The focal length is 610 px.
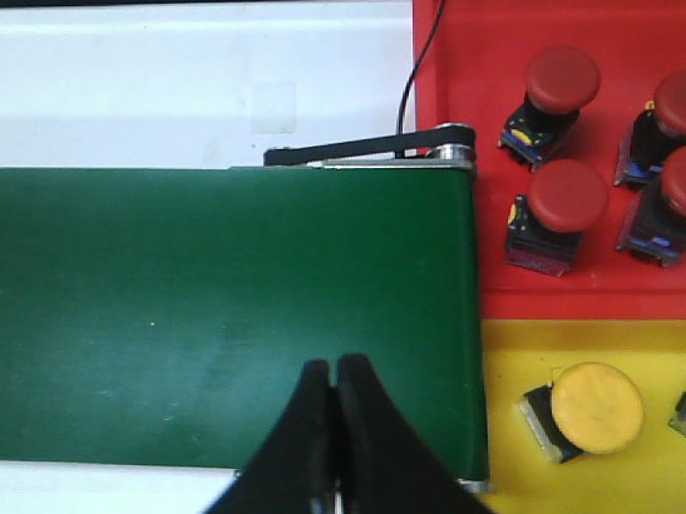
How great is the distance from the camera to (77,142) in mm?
423

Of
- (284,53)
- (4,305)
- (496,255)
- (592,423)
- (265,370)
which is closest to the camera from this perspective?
(592,423)

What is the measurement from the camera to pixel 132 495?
34.3 cm

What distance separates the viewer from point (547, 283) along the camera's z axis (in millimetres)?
357

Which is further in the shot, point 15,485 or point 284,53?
point 284,53

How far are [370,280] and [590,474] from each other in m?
0.155

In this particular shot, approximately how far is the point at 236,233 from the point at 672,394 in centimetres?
24.8

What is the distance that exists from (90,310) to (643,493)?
0.294 m

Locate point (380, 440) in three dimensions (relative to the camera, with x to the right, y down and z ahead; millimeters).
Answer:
(5, 25, 84)

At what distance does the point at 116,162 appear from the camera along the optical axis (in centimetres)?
41.4

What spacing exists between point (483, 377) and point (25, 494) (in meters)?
0.260

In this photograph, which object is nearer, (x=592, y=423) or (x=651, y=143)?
(x=592, y=423)

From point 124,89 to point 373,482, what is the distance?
421 mm

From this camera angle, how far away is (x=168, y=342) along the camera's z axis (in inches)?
11.69

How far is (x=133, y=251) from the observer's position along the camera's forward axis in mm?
314

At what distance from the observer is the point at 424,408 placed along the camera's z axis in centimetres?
27.7

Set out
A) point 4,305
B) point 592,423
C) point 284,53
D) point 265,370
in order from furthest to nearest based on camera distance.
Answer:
point 284,53
point 4,305
point 265,370
point 592,423

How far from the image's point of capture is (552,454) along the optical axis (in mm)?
318

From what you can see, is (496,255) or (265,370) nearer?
(265,370)

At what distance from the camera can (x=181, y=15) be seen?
45.6cm

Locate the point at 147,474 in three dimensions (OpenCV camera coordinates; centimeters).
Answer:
(-10.9, 12.1, 34.6)

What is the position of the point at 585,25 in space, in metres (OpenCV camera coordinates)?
(0.165, -0.158, 0.419)

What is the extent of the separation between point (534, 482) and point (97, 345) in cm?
23.3
